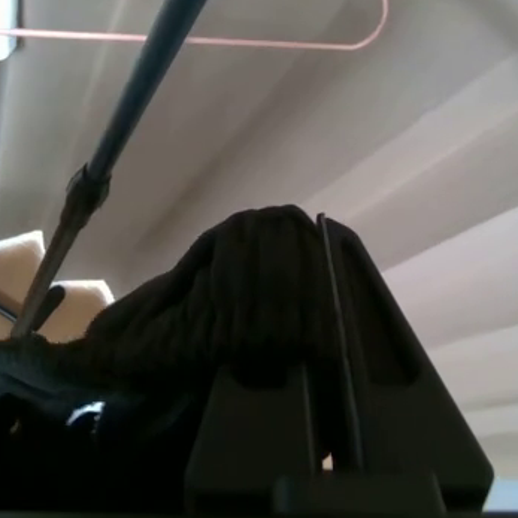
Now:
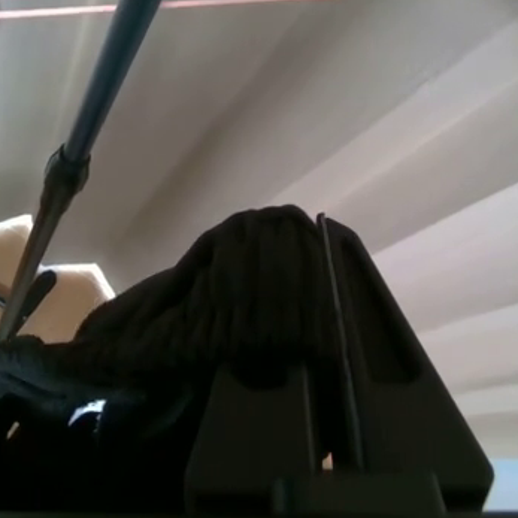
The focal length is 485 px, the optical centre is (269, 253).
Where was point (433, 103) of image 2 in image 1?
[435, 131]
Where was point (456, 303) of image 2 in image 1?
[458, 325]
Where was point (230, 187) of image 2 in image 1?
[239, 207]
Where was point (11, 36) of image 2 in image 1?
[35, 63]
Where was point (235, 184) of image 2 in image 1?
[243, 204]
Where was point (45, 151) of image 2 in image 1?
[61, 171]
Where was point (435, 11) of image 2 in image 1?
[437, 45]
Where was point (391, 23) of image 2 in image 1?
[396, 55]
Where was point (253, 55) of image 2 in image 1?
[263, 83]
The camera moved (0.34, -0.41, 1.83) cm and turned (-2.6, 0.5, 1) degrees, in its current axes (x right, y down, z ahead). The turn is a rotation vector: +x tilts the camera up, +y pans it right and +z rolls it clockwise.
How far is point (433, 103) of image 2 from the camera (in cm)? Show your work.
Same point in image 1: (435, 131)
Lens distortion: small
Without the rotation = (435, 131) rotated by (2.6, -0.5, -1) degrees = (430, 105)
Shift in x = 430 − 433 = -3 px, too small to triangulate
Depth by eye ≈ 46.9 cm
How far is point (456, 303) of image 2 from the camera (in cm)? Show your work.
Same point in image 1: (458, 325)
Lens distortion: small
Without the rotation = (458, 325) rotated by (2.6, -0.5, -1) degrees = (453, 299)
Shift in y = 299 − 303 = -4 px, too small to triangulate
Depth by eye ≈ 70.8 cm
